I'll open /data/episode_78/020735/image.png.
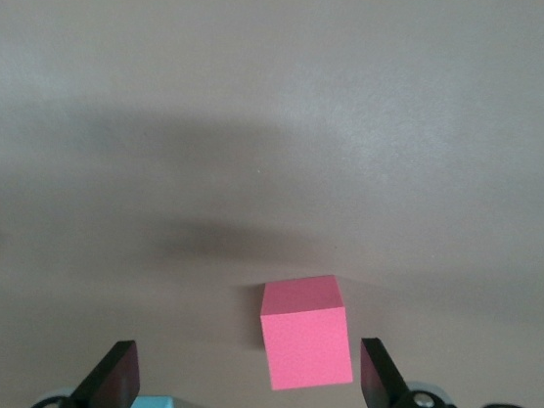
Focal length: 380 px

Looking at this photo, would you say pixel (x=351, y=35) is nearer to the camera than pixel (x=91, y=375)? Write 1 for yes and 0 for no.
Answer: 0
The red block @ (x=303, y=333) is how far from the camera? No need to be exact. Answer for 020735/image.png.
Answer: 258mm
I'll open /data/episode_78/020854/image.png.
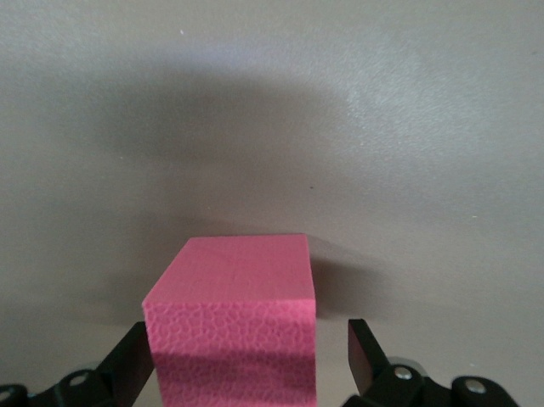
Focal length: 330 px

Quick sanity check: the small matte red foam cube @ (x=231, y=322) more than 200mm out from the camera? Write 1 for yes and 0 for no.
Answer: 0
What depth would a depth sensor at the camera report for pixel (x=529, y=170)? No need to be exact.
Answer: 149mm
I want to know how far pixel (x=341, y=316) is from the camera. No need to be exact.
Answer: 174mm
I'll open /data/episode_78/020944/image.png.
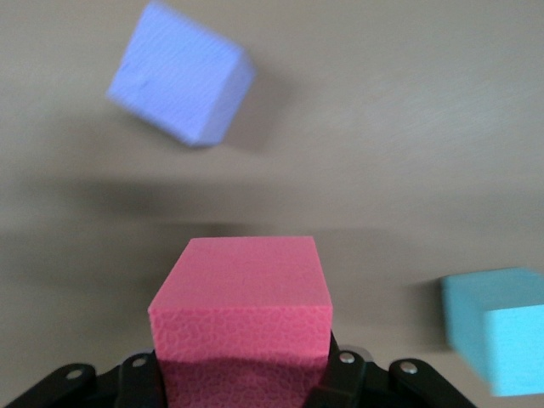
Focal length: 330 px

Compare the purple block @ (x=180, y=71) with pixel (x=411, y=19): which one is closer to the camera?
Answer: the purple block @ (x=180, y=71)
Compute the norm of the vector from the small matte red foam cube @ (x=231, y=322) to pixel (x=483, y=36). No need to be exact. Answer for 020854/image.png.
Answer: 151mm
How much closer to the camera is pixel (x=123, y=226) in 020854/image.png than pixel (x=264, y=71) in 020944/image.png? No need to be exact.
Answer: 78mm
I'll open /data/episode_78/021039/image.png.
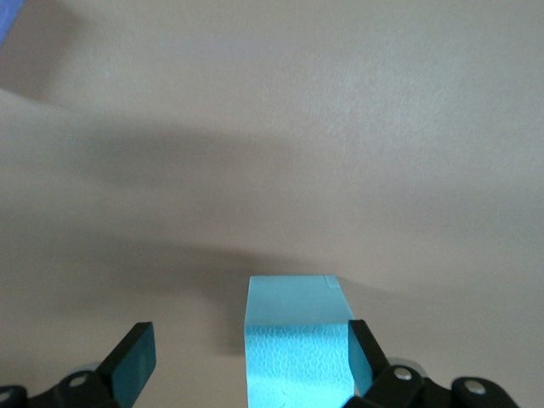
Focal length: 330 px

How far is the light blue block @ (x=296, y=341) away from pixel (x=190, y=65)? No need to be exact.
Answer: 166mm
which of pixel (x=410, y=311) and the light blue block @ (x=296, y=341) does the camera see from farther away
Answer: pixel (x=410, y=311)
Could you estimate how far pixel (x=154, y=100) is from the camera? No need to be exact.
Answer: 200mm
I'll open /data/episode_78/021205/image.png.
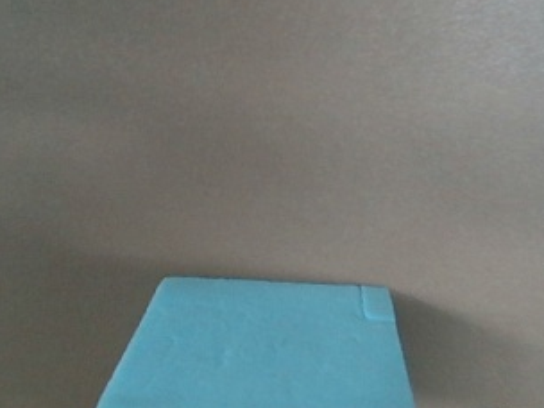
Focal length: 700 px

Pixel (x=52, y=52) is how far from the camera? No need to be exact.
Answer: 166mm
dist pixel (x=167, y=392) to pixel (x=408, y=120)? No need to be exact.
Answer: 83mm
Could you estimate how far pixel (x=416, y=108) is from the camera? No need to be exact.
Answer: 164mm
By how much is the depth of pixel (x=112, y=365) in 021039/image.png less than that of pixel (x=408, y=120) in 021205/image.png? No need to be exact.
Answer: 52mm
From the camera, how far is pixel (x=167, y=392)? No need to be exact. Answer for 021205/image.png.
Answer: 132mm
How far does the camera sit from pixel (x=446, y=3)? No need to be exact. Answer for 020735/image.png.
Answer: 273mm
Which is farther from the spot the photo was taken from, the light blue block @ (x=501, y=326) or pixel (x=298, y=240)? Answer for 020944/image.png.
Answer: the light blue block @ (x=501, y=326)
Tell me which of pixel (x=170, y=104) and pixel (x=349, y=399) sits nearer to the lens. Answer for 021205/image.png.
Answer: pixel (x=349, y=399)
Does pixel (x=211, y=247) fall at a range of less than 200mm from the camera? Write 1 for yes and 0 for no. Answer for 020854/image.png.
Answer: 1
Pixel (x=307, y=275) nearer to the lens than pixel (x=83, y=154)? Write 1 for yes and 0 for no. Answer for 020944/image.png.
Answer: 1
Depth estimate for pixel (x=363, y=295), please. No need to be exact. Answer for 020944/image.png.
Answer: 264mm
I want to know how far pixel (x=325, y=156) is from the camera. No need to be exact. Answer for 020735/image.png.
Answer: 299mm
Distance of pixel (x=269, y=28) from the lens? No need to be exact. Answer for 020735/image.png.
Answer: 283mm
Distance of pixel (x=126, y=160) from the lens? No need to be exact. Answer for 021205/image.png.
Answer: 173mm
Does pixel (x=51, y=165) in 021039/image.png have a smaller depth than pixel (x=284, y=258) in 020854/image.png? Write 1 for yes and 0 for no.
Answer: 0
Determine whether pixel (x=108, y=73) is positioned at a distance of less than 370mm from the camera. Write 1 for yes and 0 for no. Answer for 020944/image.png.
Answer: 1
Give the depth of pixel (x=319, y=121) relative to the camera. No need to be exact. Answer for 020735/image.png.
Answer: 294mm
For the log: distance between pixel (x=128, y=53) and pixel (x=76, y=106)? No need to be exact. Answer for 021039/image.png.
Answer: 46mm
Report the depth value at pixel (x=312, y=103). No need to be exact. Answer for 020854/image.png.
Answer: 145mm
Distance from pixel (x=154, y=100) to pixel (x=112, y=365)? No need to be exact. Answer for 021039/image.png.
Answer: 148mm
